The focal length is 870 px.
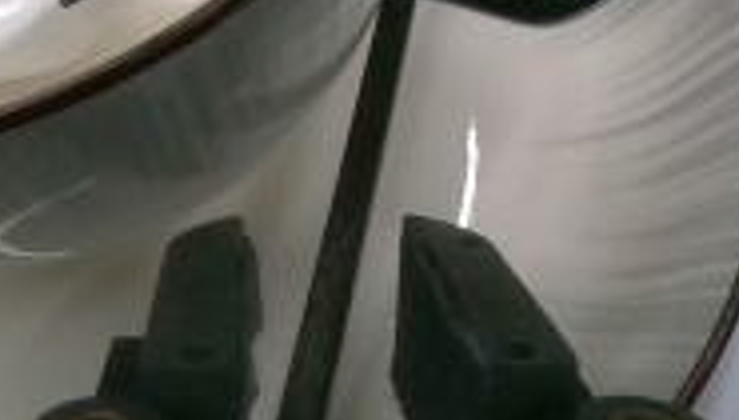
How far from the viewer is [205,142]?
0.308 feet

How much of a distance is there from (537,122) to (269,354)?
5.9 centimetres

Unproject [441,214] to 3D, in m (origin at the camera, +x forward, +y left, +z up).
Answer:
(0.145, -0.011, -0.001)

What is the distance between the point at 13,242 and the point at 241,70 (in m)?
0.034

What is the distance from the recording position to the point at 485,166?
149 mm

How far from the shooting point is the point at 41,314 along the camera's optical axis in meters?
0.136

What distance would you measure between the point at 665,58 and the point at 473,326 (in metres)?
0.077

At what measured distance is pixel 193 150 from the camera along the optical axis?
9.4 cm

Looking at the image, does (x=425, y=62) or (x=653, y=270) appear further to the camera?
(x=425, y=62)

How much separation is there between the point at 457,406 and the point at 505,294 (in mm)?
13

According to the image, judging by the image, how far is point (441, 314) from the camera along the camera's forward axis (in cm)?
8.4

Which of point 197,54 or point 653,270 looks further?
point 653,270

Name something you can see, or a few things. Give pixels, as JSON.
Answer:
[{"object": "chopstick", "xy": [361, 158]}]

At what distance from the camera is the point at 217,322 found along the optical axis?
0.259ft

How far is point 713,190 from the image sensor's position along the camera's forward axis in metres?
0.122

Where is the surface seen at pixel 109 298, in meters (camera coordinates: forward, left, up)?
(0.137, 0.043, -0.014)

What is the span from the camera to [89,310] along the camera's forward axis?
0.136 m

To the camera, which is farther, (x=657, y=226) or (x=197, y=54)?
(x=657, y=226)
